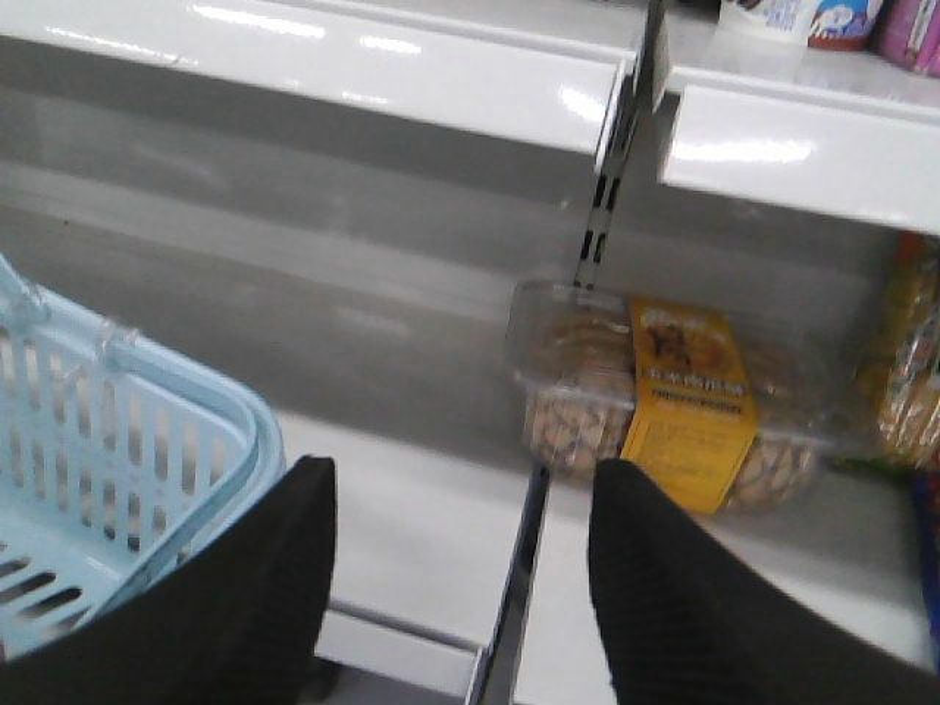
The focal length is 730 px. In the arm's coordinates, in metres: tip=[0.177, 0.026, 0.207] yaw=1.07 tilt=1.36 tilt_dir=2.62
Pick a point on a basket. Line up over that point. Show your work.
Basket: at (135, 451)
Where the gripper would land: below the image
Gap right in the image ≈ -0.156 m
Gap up in the image ≈ 0.216 m
Image right, in the arm's axes = (cos(yaw), sin(yaw)) = (cos(1.07), sin(1.07)) = (0.480, 0.877)
Image up, in the arm's axes = (-sin(yaw), cos(yaw)) = (-0.877, 0.480)
Move = gap right * image right + gap up * image up = -0.156 * (0.480, 0.877) + 0.216 * (-0.877, 0.480) = (-0.264, -0.033) m
Goal = tip + move = (0.177, 0.026) + (-0.264, -0.033) = (-0.087, -0.007) m
Distance to move = sqrt((-0.264)^2 + (-0.033)^2) = 0.266 m
Already lined up (within 0.02 m)? 0.266 >= 0.02, so no
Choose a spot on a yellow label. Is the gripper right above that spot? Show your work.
Yellow label: at (693, 429)
Where the gripper would land: below the image
Gap right in the image ≈ 0.164 m
Gap up in the image ≈ 0.257 m
Image right, in the arm's axes = (cos(yaw), sin(yaw)) = (cos(1.07), sin(1.07)) = (0.480, 0.877)
Image up, in the arm's axes = (-sin(yaw), cos(yaw)) = (-0.877, 0.480)
Move = gap right * image right + gap up * image up = 0.164 * (0.480, 0.877) + 0.257 * (-0.877, 0.480) = (-0.147, 0.267) m
Goal = tip + move = (0.177, 0.026) + (-0.147, 0.267) = (0.030, 0.293) m
Distance to move = sqrt((-0.147)^2 + 0.267^2) = 0.305 m
Lined up (within 0.02 m)? 0.305 >= 0.02, so no
